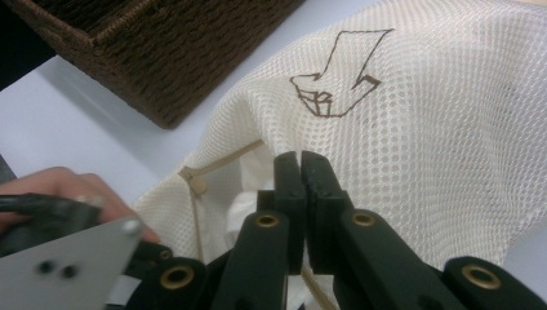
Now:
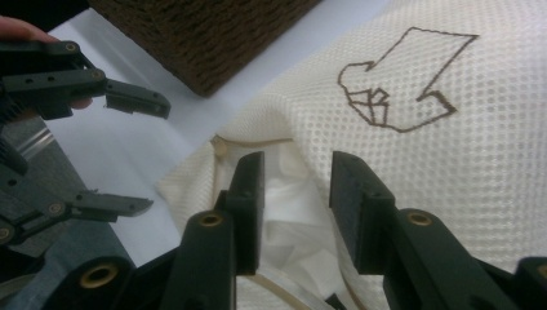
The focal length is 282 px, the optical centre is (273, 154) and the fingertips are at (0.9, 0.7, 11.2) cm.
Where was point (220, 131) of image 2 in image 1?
[188, 161]
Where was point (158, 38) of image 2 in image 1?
[115, 79]
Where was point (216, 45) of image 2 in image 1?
[173, 81]
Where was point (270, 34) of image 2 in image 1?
[227, 65]
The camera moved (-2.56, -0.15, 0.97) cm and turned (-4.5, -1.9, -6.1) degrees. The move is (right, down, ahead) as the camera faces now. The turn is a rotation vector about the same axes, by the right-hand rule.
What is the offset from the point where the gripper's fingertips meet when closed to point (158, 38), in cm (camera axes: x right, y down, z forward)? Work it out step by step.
In image 1: (115, 79)
Lens distortion: small
Without the rotation = (115, 79) rotated by (4.5, 1.9, 6.1) degrees = (133, 40)
Shift in x = 133 − 158 = -25 px
Pixels from centre = 133 − 273 = -140 px
Depth = (focal length × move right − pixels from centre × move ahead) ÷ shift = (282 × (-2.56) − (-140) × 0.97) ÷ (-25) = (-721.92 − (-135.8)) ÷ (-25) = -586.12 ÷ (-25) = 23.4 cm
Right of the camera ≈ -9.6 cm
Down from the camera ≈ -9.8 cm
Offset = (right, down, depth) − fingertips = (-9.6, -9.8, 23.4) − (0.9, 0.7, 11.2) = (-10.5, -10.5, 12.2) cm
Between the fingers? no
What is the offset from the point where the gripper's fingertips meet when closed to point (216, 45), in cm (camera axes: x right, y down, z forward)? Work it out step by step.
In image 1: (173, 81)
Lens distortion: small
Without the rotation = (173, 81) rotated by (4.5, 1.9, 6.1) degrees = (191, 48)
Shift in x = 191 − 216 = -25 px
Pixels from centre = 191 − 273 = -82 px
Depth = (focal length × move right − pixels from centre × move ahead) ÷ shift = (282 × (-2.56) − (-82) × 0.97) ÷ (-25) = (-721.92 − (-79.54)) ÷ (-25) = -642.38 ÷ (-25) = 25.7 cm
Right of the camera = (x − centre x) × depth ÷ focal length = (216 − 273) × 25.7 ÷ 282 = -5.2 cm
Down from the camera = (y − centre y) × depth ÷ focal length = (45 − 154) × 25.7 ÷ 282 = -9.9 cm
Offset = (right, down, depth) − fingertips = (-5.2, -9.9, 25.7) − (0.9, 0.7, 11.2) = (-6.1, -10.6, 14.5) cm
Between the fingers? no
